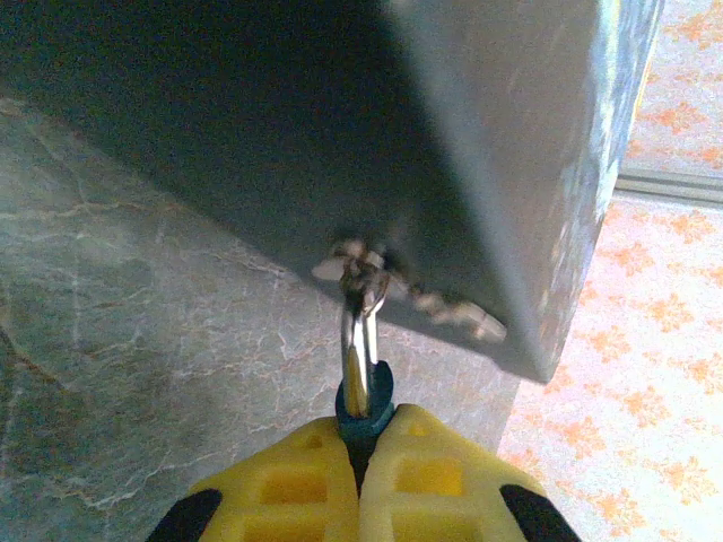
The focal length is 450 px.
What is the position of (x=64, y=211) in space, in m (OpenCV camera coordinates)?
(-0.052, -0.011, 0.079)

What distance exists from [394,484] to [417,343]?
0.179 m

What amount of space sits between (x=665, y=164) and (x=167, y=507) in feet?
2.606

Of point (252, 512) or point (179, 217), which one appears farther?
point (179, 217)

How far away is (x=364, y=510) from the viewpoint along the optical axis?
0.193 ft

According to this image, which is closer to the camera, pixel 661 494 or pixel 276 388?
pixel 276 388

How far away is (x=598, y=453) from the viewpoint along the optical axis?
0.607 metres

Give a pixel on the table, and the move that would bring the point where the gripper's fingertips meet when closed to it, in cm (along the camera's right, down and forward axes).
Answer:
(136, 294), offset (-4.8, -3.0, 0.1)

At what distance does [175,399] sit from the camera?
0.363 feet

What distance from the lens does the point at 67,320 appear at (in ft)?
0.275

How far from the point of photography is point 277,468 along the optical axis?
0.071 m

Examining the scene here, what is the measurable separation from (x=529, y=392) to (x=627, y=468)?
0.152 m

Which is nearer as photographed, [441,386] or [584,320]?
[441,386]

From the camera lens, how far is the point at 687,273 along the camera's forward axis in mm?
648

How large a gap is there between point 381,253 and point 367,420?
0.101 ft

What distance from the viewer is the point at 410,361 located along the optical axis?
24.2 centimetres

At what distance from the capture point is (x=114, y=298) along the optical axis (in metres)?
0.091

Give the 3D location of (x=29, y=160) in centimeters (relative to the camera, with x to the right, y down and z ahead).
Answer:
(-5.4, -1.8, 7.3)
